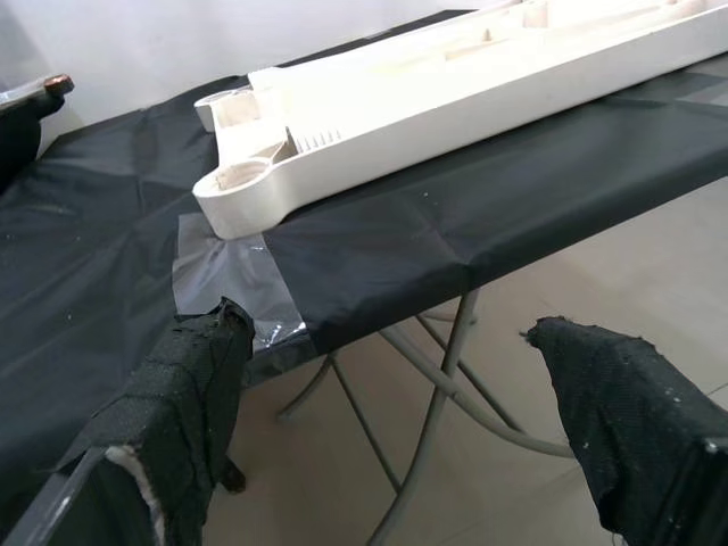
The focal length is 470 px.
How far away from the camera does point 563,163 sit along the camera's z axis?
27.2cm

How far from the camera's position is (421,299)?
215 mm

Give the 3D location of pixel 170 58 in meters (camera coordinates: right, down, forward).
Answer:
(-0.366, -0.402, 0.842)

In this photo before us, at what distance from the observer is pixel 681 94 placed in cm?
31.0

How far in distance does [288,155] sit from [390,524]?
0.661 m

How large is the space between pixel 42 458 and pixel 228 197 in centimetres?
15.1

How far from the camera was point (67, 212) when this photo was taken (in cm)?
41.8

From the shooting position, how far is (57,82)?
652 mm

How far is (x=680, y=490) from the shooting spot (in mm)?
61

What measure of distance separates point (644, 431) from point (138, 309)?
244 millimetres

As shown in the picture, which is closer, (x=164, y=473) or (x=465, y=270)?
(x=164, y=473)

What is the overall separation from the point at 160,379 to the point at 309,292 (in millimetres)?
156

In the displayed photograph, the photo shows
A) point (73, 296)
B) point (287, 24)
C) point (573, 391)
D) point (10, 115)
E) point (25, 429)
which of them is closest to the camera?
point (573, 391)

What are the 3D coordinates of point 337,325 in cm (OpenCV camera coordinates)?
(-1.4, 2.2, 20.8)

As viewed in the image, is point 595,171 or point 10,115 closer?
point 595,171

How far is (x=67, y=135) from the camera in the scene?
796mm

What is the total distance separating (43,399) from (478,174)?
25.5 centimetres

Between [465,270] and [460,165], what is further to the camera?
[460,165]

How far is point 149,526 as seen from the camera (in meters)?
0.063

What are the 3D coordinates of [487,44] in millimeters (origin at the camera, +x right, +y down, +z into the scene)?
(117, -230, 454)

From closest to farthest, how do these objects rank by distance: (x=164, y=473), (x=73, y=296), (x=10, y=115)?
(x=164, y=473) < (x=73, y=296) < (x=10, y=115)

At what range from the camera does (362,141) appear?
0.942 ft
